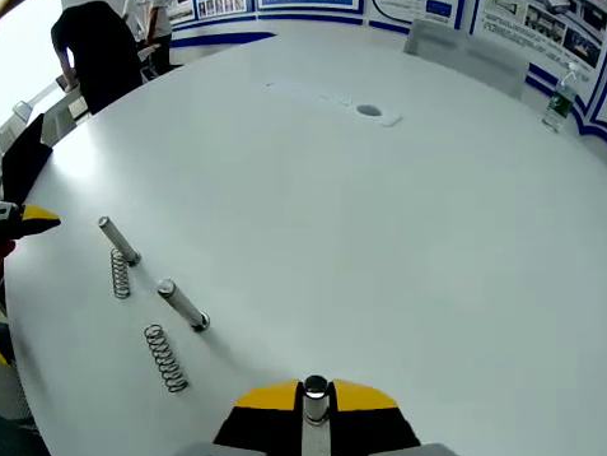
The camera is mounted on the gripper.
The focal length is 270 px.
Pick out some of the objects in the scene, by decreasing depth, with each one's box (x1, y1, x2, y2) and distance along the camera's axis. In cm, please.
- gray chair: [403, 20, 529, 99], 55.3 cm
- metal coil spring: [111, 248, 131, 299], 20.4 cm
- metal coil spring: [144, 325, 190, 392], 16.0 cm

